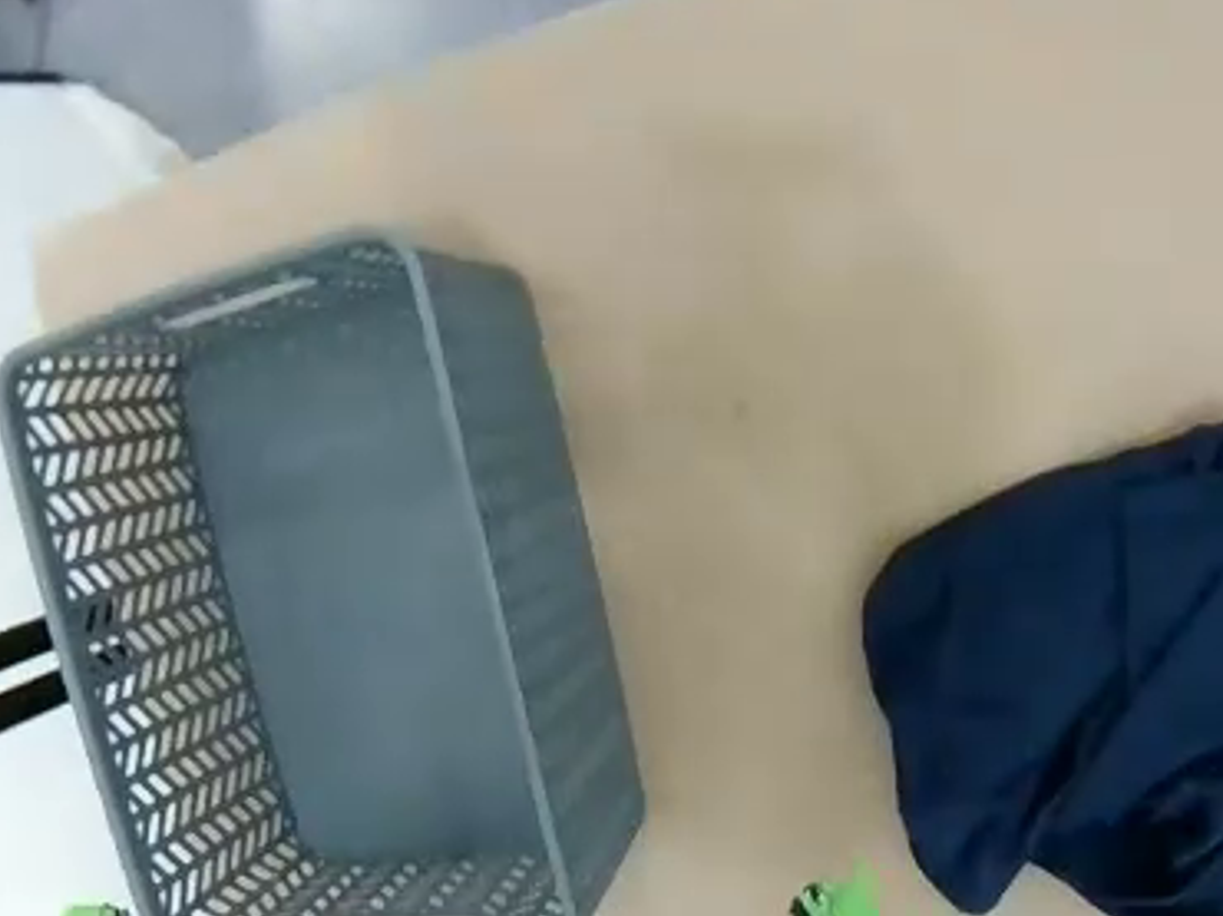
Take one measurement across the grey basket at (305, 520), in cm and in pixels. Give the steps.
Physical size ~ 24.6 cm
Edges: (75, 702), (594, 572)
Size in the image = sqrt((594 - 75)**2 + (702 - 572)**2) = 535 px
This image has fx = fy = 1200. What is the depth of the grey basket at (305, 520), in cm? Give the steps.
Depth = focal length * physical size / size in the image = 1200 * 24.6 / 535 = 55.2 cm
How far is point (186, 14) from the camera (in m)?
1.548
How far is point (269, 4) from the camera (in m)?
1.499
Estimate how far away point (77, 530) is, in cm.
53.3
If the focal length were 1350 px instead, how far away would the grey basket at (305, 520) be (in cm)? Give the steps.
Depth = focal length * physical size / size in the image = 1350 * 24.6 / 535 = 62.1 cm
